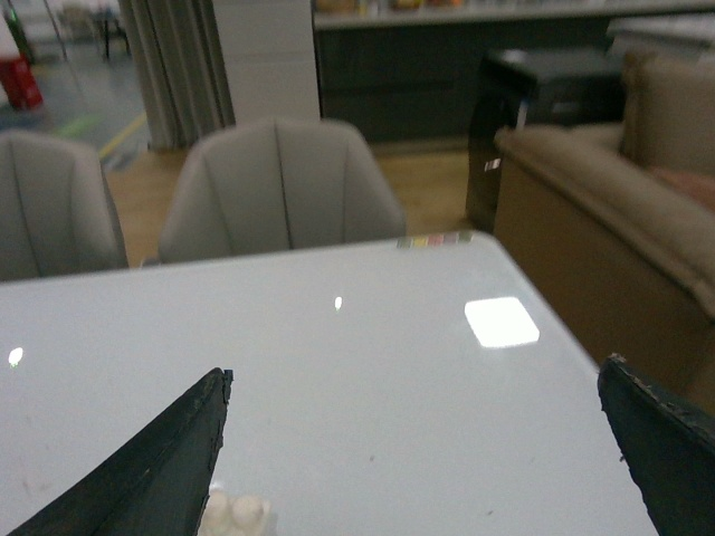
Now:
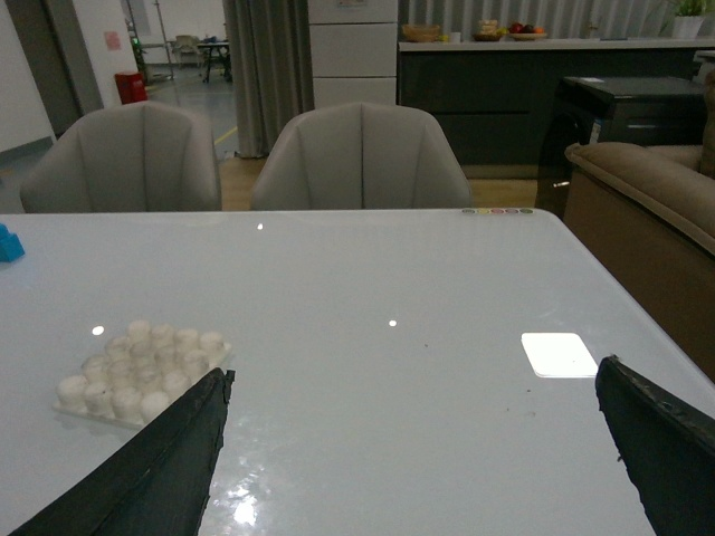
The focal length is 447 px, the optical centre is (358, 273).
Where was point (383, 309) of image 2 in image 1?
[319, 399]
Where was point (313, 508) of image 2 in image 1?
out of view
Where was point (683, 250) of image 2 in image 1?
[613, 245]
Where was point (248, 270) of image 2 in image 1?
[161, 356]
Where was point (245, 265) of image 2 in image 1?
[156, 347]
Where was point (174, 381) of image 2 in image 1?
out of view
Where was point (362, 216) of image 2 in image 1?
[288, 257]
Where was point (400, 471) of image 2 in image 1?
out of view
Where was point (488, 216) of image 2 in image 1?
[424, 244]
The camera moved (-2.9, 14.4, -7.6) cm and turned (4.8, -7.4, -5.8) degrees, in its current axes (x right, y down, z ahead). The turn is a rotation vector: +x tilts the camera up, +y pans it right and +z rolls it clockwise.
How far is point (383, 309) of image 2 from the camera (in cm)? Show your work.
Same point in image 1: (319, 399)
Lens distortion: small
Without the rotation = (319, 399) rotated by (-4.8, 7.4, 5.8) degrees = (362, 438)
Disparity in y = 438 − 309 = 129 px
Pixels from centre = 438 − 273 = 165 px
Depth = (focal length × move down − pixels from centre × move ahead) ÷ disparity = (447 × 14.4 − 165 × (-7.6)) ÷ 129 = (6436.8 − (-1254)) ÷ 129 = 7690.8 ÷ 129 = 59.6 cm
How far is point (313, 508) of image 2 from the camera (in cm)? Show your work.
Same point in image 1: out of view, so can't triangulate
Estimated depth ≈ 35.3 cm
